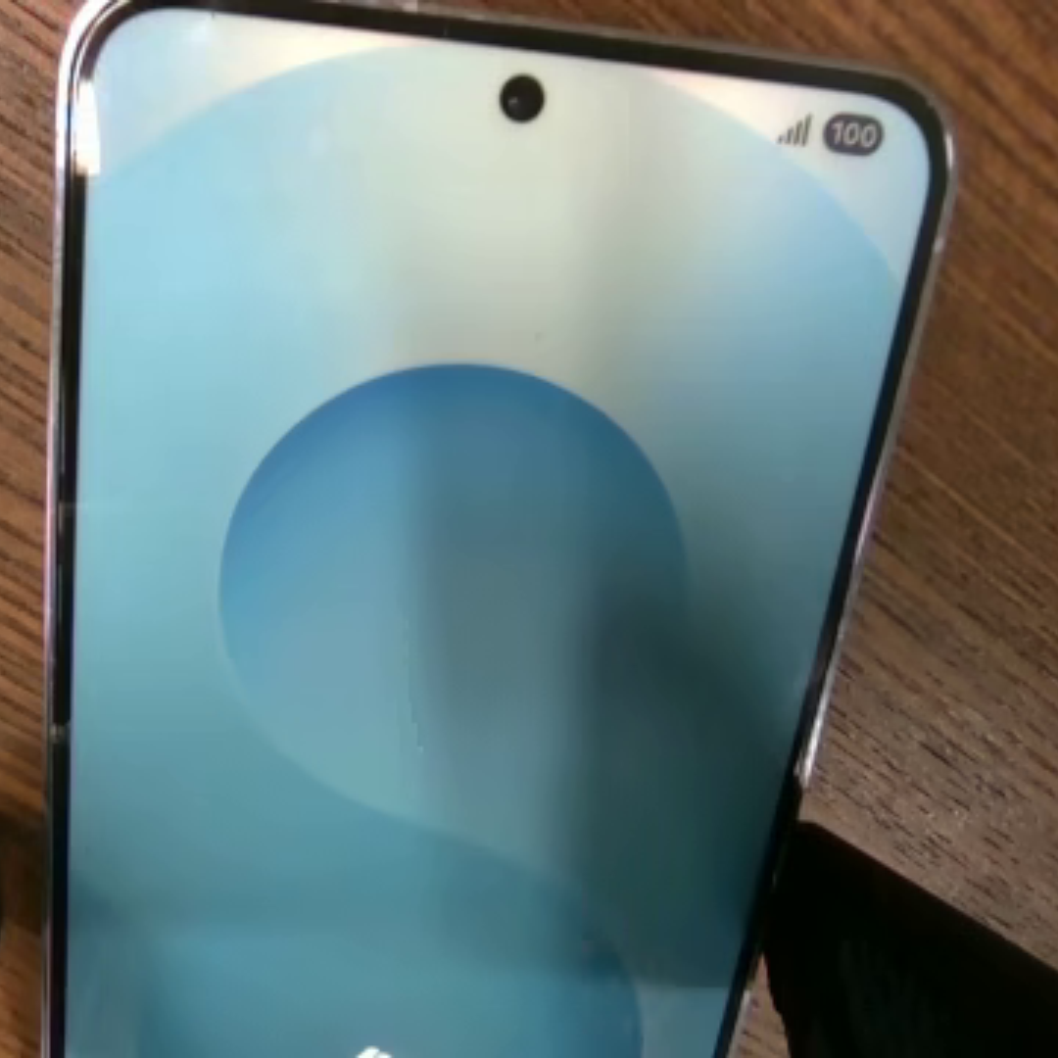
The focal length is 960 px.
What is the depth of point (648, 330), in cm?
7.6
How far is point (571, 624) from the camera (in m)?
0.083
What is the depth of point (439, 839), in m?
0.088
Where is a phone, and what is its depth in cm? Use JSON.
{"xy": [495, 265], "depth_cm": 7.5}
